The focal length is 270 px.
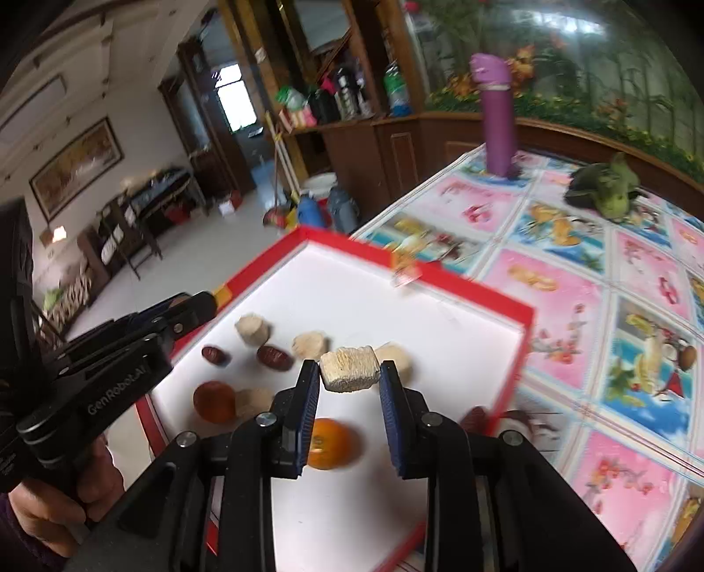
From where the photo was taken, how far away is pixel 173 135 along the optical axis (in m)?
3.312

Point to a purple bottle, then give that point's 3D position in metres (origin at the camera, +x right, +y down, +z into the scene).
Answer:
[497, 119], at (0.243, -0.291, 0.322)

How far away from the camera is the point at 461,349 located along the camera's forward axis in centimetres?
18.7

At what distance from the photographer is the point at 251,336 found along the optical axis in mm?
216

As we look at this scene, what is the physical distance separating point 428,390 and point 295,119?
192.2 cm

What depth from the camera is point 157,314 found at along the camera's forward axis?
139 millimetres

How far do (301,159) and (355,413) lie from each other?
2.058 metres

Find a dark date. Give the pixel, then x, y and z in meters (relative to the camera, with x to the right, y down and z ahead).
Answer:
(475, 418), at (0.075, 0.072, 0.136)

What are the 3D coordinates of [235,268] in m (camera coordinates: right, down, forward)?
(-0.843, -0.214, 1.883)

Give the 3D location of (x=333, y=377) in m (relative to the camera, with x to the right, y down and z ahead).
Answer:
(-0.007, 0.034, 0.111)

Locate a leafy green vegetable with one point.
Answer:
(610, 189)

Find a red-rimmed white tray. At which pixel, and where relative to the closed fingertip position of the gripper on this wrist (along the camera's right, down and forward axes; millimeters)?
(484,295), offset (105, -38, 64)

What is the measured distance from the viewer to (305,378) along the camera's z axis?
10.3 centimetres

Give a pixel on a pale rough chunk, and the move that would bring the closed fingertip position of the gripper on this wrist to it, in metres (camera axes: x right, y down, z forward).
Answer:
(350, 372), offset (0.000, -0.004, -0.016)

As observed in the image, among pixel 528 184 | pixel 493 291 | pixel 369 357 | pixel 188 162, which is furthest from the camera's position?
pixel 188 162

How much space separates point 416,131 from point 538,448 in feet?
4.796

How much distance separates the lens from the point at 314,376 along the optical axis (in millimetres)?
108

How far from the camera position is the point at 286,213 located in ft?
7.038

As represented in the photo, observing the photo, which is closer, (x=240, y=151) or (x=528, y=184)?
(x=528, y=184)

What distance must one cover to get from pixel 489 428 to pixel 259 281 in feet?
0.839

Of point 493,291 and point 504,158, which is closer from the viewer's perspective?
point 493,291

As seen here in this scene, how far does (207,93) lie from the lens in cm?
230.0

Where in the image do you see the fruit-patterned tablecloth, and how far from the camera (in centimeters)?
[572, 286], 19.7 centimeters
